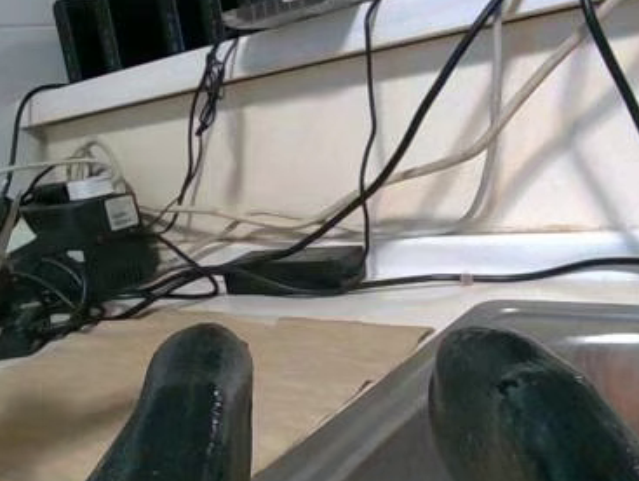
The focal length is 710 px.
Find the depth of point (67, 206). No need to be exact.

75 cm.

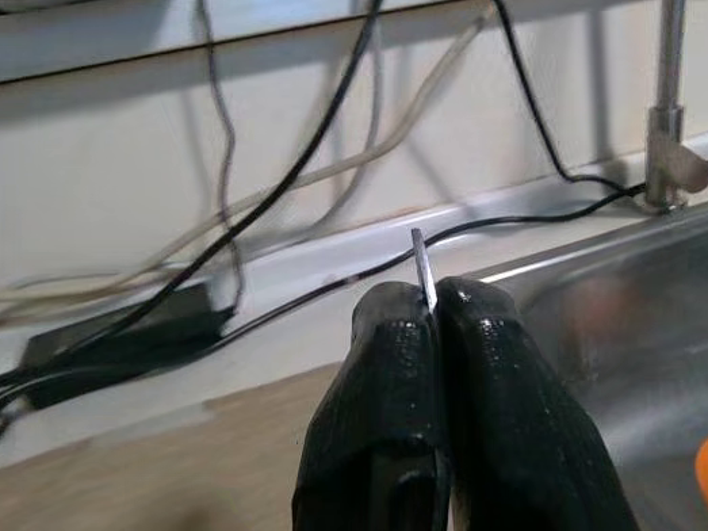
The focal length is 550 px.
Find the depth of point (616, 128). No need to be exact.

50 cm.

